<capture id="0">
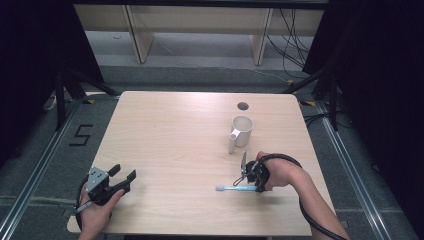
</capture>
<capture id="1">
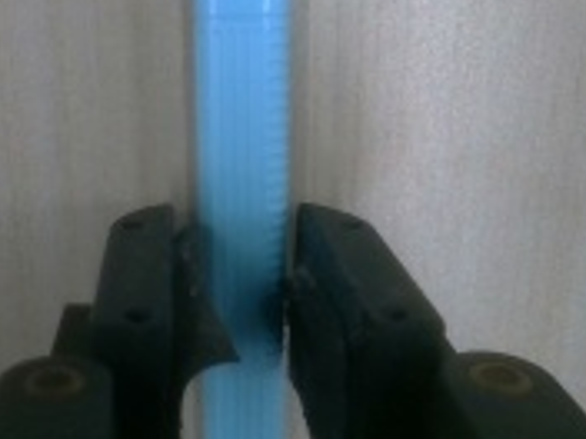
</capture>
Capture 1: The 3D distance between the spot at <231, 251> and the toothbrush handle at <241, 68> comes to 3 cm.
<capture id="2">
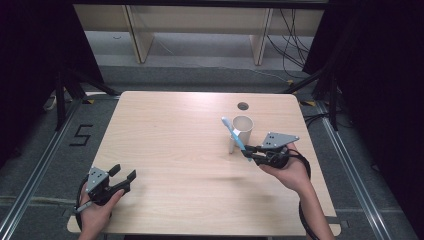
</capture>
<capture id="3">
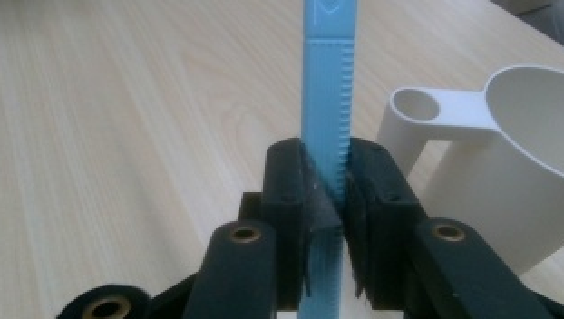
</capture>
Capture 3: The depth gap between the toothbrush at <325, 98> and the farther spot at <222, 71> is 23 cm.
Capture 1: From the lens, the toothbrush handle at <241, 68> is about 10 cm away.
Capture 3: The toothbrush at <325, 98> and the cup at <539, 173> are 11 cm apart.
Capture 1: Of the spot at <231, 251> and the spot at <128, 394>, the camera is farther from the spot at <231, 251>.
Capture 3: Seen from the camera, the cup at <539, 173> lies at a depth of 15 cm.
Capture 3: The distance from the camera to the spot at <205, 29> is 36 cm.
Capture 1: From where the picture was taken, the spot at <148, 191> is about 11 cm away.
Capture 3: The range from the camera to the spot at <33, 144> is 26 cm.
